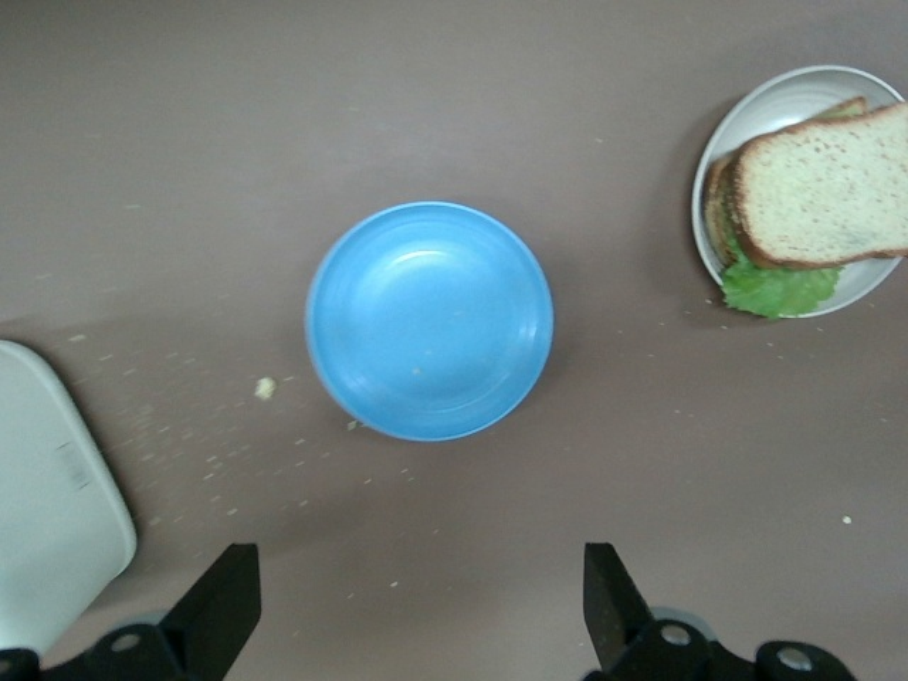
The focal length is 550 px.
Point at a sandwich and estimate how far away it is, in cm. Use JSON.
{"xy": [805, 202], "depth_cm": 43.5}
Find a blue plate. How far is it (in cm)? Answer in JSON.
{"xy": [430, 319], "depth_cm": 46.4}
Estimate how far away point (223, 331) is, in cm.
46.3
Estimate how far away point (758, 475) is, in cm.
52.8
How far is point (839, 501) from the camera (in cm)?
54.0
